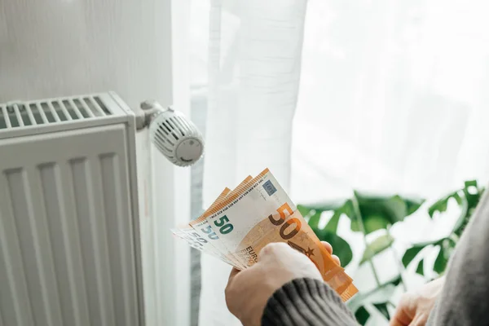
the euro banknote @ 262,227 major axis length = 135 mm
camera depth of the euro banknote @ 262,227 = 606 mm
